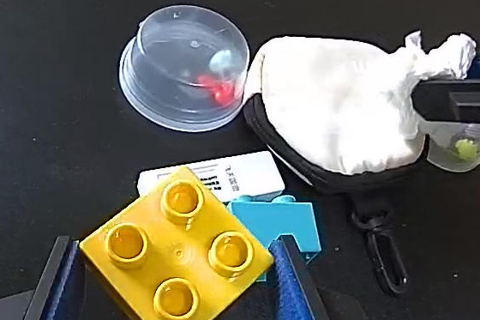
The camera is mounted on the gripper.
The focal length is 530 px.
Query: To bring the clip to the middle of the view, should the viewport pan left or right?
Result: Right
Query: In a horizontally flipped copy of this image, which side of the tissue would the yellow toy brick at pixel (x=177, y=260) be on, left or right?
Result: Right
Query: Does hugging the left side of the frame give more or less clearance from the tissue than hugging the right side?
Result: More
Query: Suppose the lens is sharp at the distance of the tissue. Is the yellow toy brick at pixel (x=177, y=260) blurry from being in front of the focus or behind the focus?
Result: In front of the focus
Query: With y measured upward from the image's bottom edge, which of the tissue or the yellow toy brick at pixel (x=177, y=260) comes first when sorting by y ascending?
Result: The yellow toy brick
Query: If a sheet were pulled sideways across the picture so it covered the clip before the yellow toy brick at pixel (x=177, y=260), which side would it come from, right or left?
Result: Right
